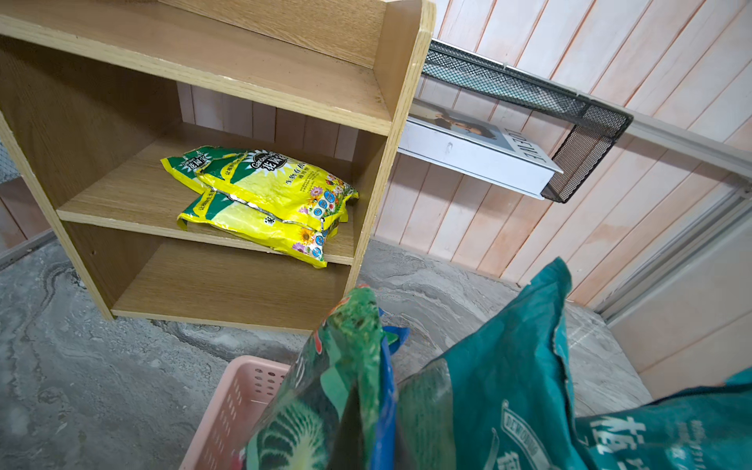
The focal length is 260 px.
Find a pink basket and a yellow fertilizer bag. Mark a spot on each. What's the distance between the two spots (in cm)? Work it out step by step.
Pink basket: at (252, 377), depth ≈ 30.0 cm
Yellow fertilizer bag: at (278, 183), depth ≈ 28.0 cm
Offset across the image ≈ 20.6 cm
Depth offset = 30.0 − 28.0 = 2.0 cm
Total distance = √(offset across the image² + depth offset²) = √(20.6² + 2.0²) = 20.7 cm
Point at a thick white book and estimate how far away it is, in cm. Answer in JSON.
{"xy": [460, 142], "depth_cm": 35.0}
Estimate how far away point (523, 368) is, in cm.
13.0
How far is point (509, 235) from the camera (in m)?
0.599
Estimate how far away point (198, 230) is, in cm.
28.3
